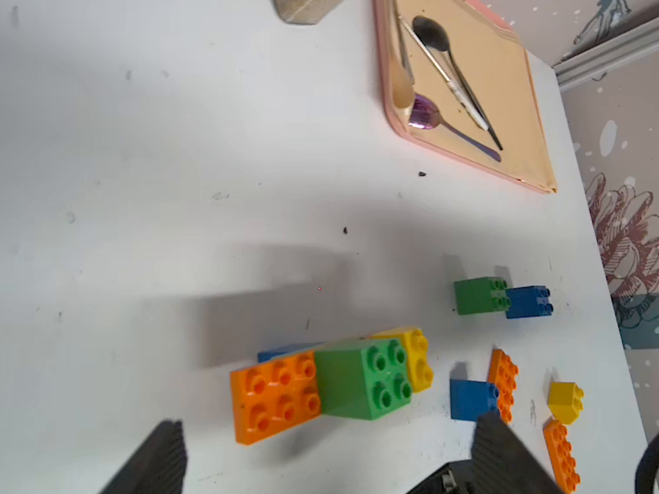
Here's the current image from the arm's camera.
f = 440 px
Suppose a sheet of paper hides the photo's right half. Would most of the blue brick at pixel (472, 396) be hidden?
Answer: yes
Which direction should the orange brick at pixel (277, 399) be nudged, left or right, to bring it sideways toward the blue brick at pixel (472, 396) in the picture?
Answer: right
